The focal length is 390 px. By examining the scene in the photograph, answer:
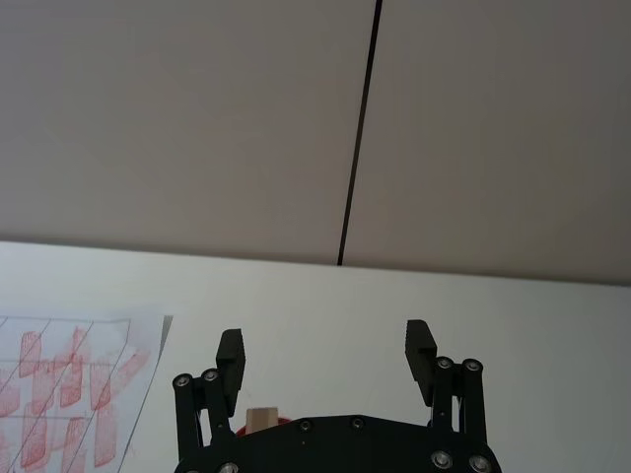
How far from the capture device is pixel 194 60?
26.7 cm

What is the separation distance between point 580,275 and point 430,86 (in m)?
0.242

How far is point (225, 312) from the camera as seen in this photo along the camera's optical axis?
312mm

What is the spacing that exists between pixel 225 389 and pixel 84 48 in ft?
0.843

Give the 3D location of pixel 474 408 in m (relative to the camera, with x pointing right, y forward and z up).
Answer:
(0.055, 0.131, -0.059)

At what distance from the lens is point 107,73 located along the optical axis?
27.5 centimetres

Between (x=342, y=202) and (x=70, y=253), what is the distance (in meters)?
0.249

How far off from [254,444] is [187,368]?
0.185 metres

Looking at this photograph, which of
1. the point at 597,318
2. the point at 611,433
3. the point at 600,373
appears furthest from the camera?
the point at 597,318

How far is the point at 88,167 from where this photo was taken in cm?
32.1

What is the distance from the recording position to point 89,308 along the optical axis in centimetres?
30.4

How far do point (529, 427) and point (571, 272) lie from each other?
0.167 meters

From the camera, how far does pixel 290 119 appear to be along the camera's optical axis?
0.288 m

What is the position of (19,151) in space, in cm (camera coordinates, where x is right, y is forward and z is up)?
(-24.2, 31.6, 7.0)

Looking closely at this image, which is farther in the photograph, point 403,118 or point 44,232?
point 44,232

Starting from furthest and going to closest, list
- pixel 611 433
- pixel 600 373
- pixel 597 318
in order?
pixel 597 318 > pixel 600 373 > pixel 611 433

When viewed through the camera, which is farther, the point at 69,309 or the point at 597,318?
the point at 597,318

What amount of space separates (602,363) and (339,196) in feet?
0.824

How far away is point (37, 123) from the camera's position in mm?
300

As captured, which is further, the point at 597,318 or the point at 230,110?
the point at 597,318

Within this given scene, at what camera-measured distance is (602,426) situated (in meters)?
0.271

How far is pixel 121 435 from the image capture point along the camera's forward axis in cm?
23.8

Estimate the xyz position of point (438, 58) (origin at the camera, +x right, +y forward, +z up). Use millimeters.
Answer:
(83, 258, 119)
